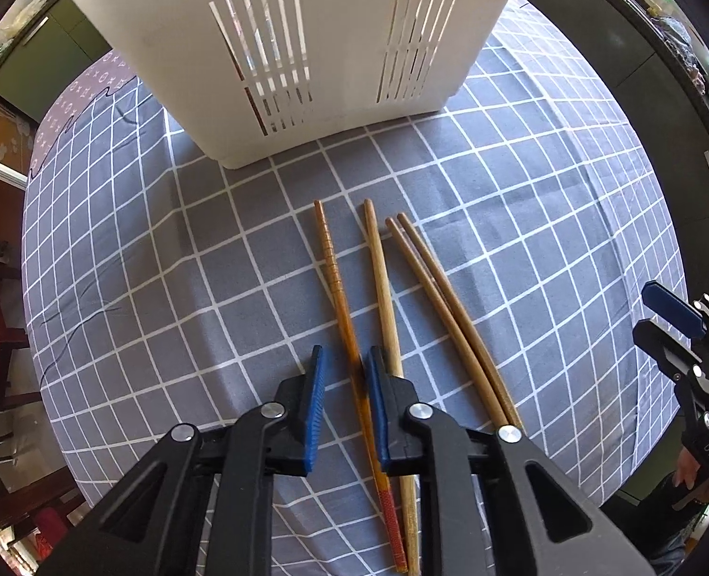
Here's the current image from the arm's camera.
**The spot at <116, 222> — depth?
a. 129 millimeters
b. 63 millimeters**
a

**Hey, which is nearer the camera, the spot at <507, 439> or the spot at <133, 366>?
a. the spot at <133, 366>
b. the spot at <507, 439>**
b

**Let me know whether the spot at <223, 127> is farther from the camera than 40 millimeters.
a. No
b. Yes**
b

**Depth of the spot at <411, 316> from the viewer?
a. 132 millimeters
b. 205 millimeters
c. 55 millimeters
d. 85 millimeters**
a

